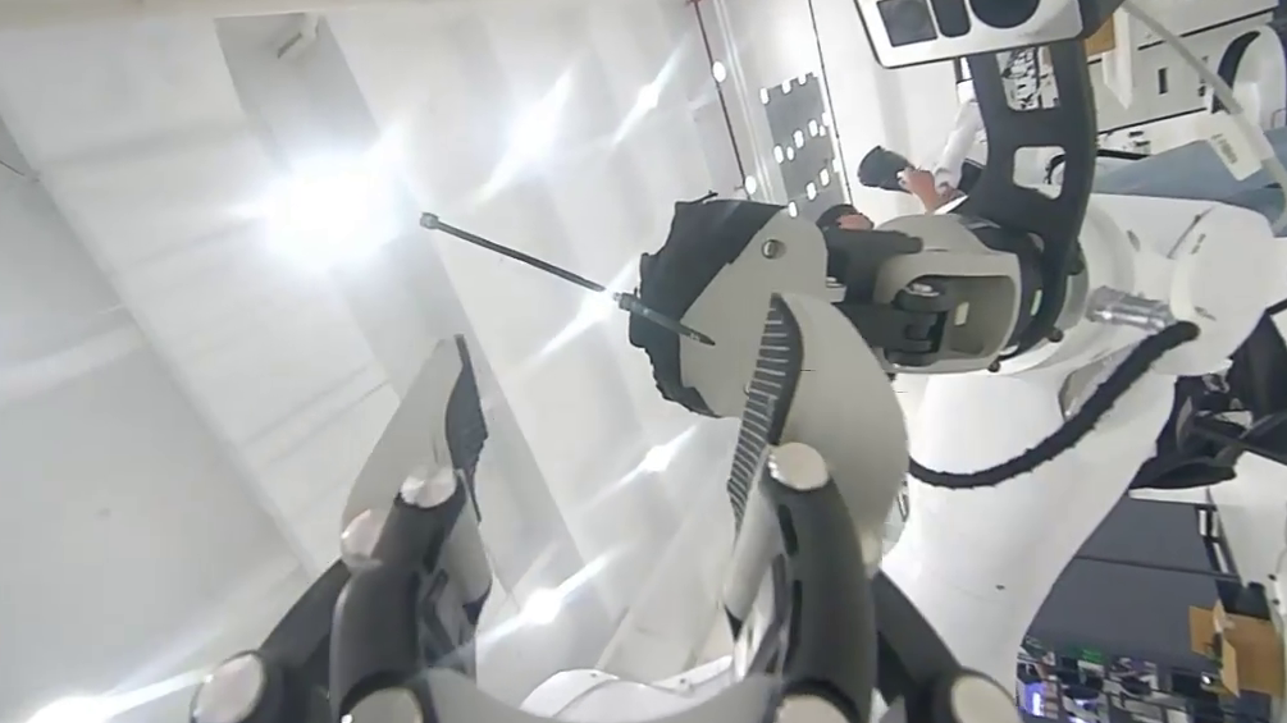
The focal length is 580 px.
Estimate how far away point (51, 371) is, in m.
3.63
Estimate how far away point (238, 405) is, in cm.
413.0
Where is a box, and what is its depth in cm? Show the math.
Location: (1246, 648)
Opposite edges: (1237, 616), (1237, 692)
Size in the image = 692 - 616 = 76 px
Actual size: about 41.9 cm
Depth = focal length * actual size / size in the image = 580 * 41.9 / 76 = 319.8 cm
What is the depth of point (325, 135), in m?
4.52
